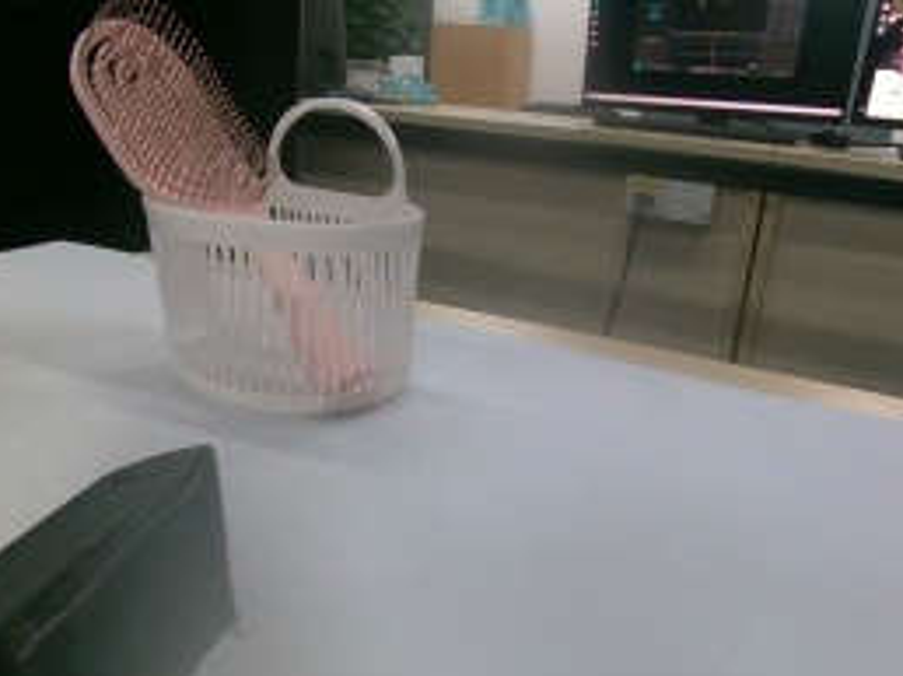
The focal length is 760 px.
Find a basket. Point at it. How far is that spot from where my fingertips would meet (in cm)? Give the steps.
Where the fingertips would meet: at (587, 477), depth ≈ 11.2 cm
Basket: at (285, 278), depth ≈ 33.1 cm
Forward = object depth - fingertip depth = 33.1 - 11.2 = 21.9 cm
Right of the fingertips ≈ -11.4 cm
Down from the fingertips ≈ -7.0 cm
Total distance = √(forward² + right² + down²) = √(21.9² + (-11.4)² + (-7.0)²) = 25.7 cm
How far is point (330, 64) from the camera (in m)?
2.074
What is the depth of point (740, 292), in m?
1.511
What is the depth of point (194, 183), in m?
0.381
